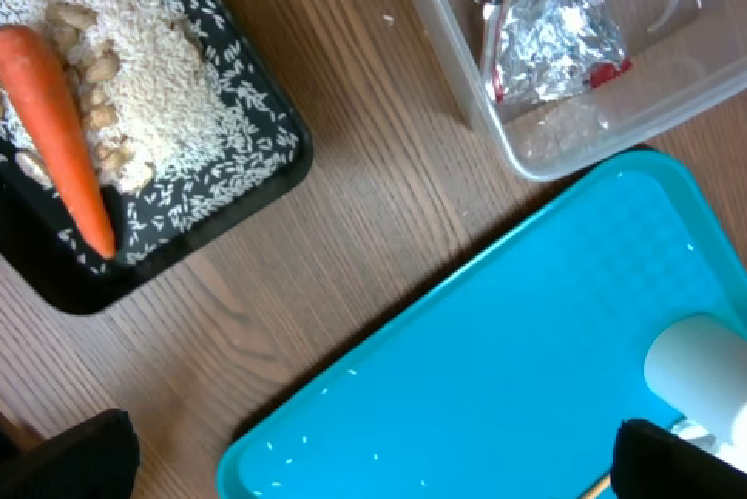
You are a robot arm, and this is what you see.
**Question:** To make the foil wrapper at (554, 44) bump the carrot by a sideways shove, should the shove go leftward or rightward, as the camera sees it?
(A) rightward (B) leftward
**Answer:** B

**Question:** Suppose the carrot gets towed away from the white cup. Which side of the carrot is at the back, right or left?
(A) right (B) left
**Answer:** A

**Question:** Does a push to the left in the image carry the white cup toward or away from the foil wrapper?
(A) away from (B) toward
**Answer:** B

**Question:** Pulling a blind down over this picture from the top, which disappears first: the white cup or the carrot?
(A) the white cup (B) the carrot
**Answer:** B

**Question:** If this photo were rotated 180 degrees, which would then sit nearer the top edge, the carrot or the white cup?
(A) the white cup (B) the carrot
**Answer:** A

